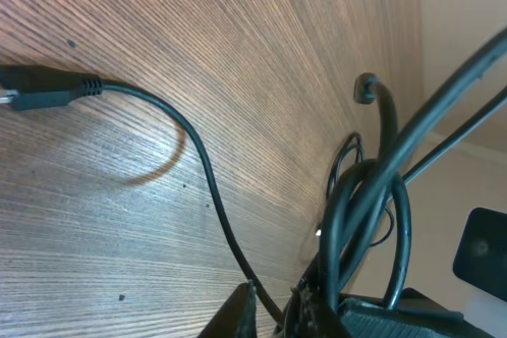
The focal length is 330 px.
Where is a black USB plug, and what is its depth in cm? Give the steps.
Pixel: (34, 87)
Opposite edges: (33, 65), (33, 108)
Size in pixels = 108 - 65 = 43 px
True size ~ 1.9 cm
Depth = focal length * true size / size in pixels = 330 * 1.9 / 43 = 14.6 cm
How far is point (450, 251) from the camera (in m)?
0.824
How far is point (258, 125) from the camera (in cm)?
29.6
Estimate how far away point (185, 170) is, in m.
0.243
